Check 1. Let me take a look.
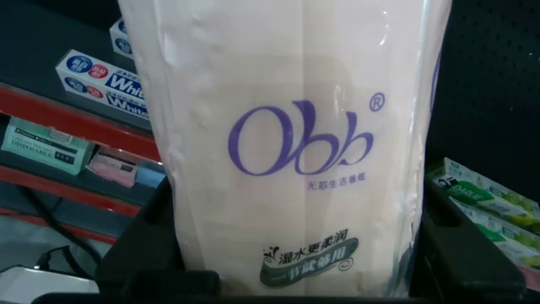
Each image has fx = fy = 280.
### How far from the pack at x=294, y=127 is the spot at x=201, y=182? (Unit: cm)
2.7

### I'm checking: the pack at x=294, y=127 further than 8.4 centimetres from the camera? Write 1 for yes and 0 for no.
0

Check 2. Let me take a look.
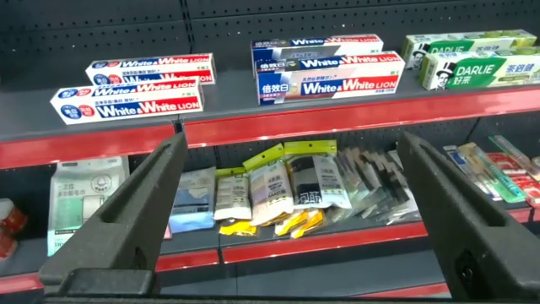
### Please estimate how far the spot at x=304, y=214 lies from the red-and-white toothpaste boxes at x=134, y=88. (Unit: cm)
48.1

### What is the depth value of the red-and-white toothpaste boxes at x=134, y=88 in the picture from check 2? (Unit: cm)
41.9

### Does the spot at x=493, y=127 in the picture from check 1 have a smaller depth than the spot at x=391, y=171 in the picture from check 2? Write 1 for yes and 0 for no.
1

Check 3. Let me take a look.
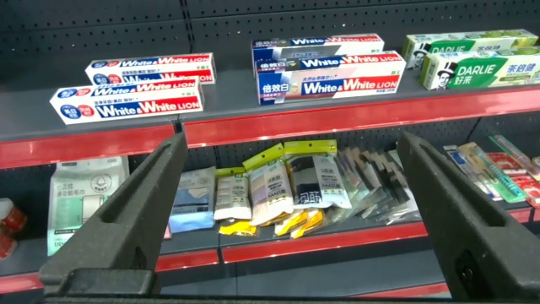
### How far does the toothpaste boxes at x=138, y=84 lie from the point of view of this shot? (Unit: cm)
42.2

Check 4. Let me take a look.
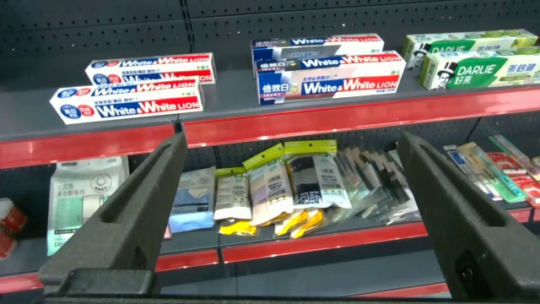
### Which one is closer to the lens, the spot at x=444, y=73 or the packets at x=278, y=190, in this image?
spot at x=444, y=73

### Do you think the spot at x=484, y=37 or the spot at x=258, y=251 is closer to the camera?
spot at x=484, y=37

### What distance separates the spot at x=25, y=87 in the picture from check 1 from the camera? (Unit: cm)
35.4

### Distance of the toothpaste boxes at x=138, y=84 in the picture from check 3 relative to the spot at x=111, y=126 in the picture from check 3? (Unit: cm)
7.5

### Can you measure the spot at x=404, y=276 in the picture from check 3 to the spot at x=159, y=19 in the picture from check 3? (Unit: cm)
108.6

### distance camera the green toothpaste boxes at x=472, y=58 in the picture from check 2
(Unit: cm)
43.6

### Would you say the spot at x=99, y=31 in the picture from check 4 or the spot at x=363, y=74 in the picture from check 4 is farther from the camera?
spot at x=99, y=31 in the picture from check 4

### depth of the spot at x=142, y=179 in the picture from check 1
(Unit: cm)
73.3

